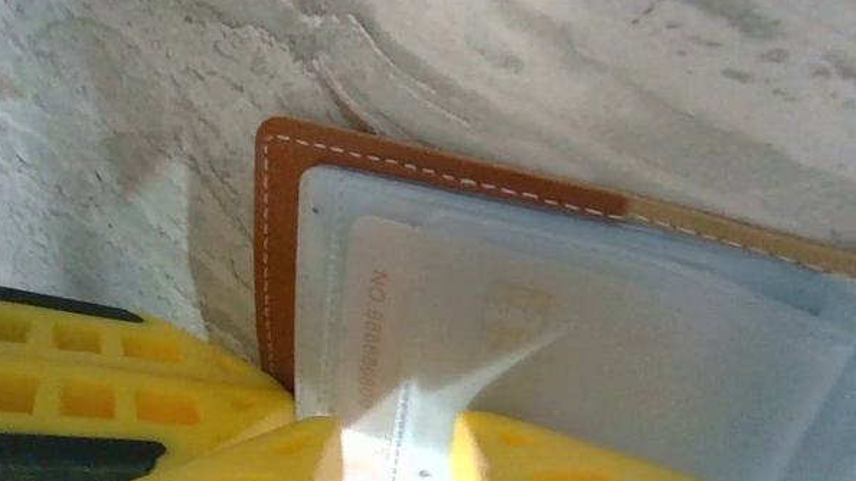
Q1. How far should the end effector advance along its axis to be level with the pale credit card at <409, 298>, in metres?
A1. 0.006 m

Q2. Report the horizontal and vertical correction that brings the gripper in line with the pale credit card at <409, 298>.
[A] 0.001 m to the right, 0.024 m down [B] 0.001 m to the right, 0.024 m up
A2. B

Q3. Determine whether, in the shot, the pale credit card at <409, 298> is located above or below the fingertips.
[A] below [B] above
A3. B

